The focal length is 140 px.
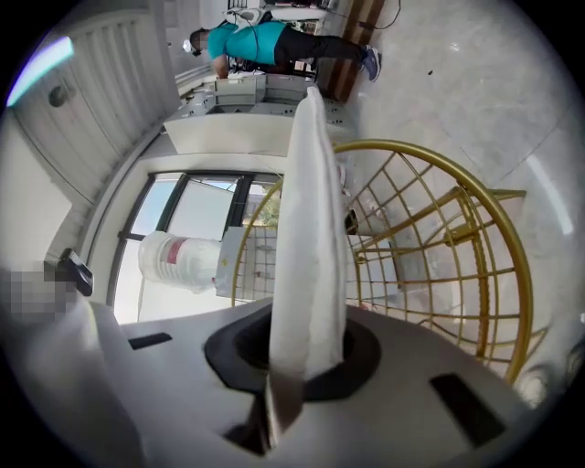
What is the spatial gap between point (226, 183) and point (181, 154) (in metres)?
0.627

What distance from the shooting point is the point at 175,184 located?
1.502m

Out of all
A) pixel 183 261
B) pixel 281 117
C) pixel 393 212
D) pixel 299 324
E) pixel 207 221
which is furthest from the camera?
pixel 207 221

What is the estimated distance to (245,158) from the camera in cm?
130.6

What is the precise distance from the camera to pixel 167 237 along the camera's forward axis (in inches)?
21.87

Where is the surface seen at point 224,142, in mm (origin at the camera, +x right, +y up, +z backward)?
(-686, 870, -1120)

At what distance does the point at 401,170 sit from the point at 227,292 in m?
0.996

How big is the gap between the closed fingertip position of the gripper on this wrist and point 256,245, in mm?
467

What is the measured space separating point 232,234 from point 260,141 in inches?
41.05

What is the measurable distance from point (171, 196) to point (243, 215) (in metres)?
0.931

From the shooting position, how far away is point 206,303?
997 millimetres

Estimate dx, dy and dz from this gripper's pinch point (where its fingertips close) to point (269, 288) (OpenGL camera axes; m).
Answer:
(-0.090, -0.156, -0.381)

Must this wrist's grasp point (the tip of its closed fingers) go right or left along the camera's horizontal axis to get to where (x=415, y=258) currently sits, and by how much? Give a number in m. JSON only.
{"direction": "right", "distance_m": 0.589}

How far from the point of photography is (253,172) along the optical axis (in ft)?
4.862

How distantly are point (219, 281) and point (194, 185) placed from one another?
5.221 feet

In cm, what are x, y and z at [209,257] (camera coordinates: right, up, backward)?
(-38.5, -11.4, -56.1)

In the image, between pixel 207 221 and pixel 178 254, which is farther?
pixel 207 221

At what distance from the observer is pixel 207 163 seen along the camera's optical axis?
131.8 cm

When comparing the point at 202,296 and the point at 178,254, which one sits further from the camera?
the point at 202,296

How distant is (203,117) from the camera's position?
861mm

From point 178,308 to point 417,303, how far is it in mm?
1732

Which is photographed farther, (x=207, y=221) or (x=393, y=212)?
(x=207, y=221)

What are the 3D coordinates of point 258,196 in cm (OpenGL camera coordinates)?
(-44.4, 41.9, -160.2)

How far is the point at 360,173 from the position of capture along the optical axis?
95.4 cm

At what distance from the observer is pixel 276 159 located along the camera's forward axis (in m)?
1.329

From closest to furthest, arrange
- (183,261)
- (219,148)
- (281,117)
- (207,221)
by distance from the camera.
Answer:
1. (183,261)
2. (281,117)
3. (219,148)
4. (207,221)

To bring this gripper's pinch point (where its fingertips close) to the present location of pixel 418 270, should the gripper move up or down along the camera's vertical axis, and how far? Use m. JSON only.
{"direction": "down", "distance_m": 0.129}
